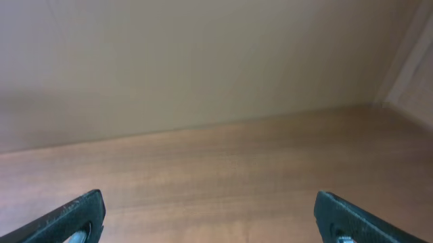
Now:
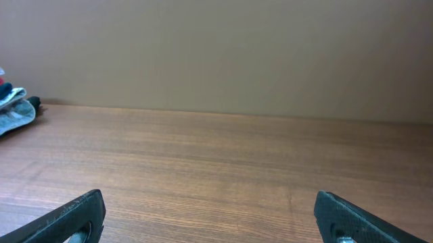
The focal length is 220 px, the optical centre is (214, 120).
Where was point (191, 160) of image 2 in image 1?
[139, 209]
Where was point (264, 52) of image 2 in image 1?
[199, 64]
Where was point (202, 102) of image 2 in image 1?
[144, 125]
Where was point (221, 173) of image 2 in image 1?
[173, 219]
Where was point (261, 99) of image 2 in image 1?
[206, 111]
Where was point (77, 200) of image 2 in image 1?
on the gripper
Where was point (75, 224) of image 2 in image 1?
on the gripper
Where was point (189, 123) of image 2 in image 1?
[133, 154]
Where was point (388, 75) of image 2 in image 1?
[322, 68]
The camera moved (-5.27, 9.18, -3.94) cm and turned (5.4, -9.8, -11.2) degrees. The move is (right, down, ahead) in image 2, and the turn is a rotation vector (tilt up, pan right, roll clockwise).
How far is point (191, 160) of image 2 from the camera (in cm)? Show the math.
In image 1: (139, 209)
Lens distortion: small
With the camera's turn undone = (139, 209) rotated by (-5.4, 9.8, 11.2) degrees = (159, 216)
Parallax in y = 216 - 160 = 56 px
Pixels from centre = 216 - 120 = 96 px
Depth = (focal length × move down - pixels from centre × move ahead) / parallax = (220 × 9.18 - 96 × (-3.94)) / 56 = (2019.6 - (-378.24)) / 56 = 2397.84 / 56 = 42.8 cm
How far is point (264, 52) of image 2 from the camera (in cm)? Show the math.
In image 1: (199, 64)
Lens distortion: small
With the camera's turn undone = (199, 64) rotated by (-5.4, 9.8, 11.2) degrees = (245, 87)
Parallax in y = 87 - 52 = 35 px
Pixels from centre = 87 - 120 = -33 px
Depth = (focal length × move down - pixels from centre × move ahead) / parallax = (220 × 9.18 - (-33) × (-3.94)) / 35 = (2019.6 - 130.02) / 35 = 1889.58 / 35 = 54.0 cm
